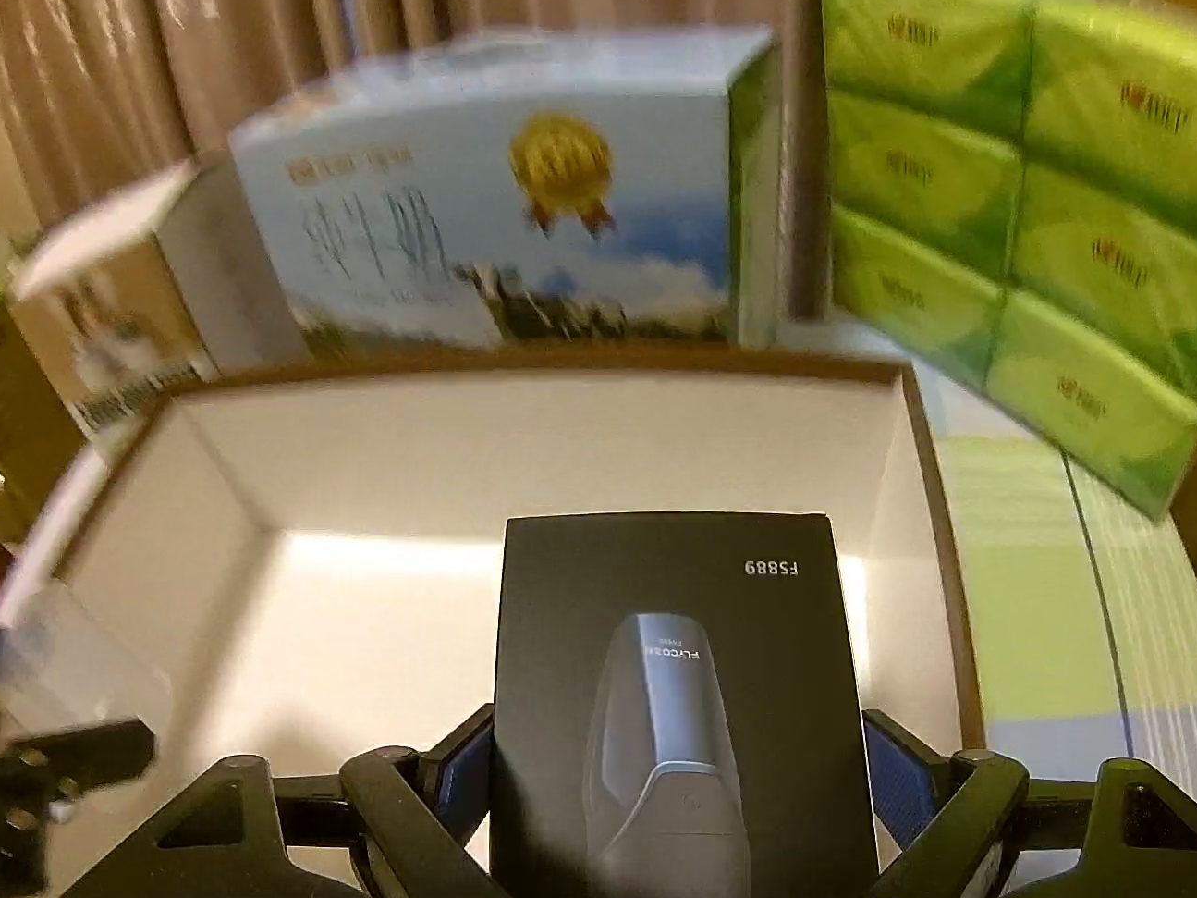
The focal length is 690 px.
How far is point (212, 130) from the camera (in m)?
0.931
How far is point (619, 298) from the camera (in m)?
0.302
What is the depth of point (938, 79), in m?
0.272
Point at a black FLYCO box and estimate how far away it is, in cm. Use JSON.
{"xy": [682, 743], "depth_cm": 11.9}
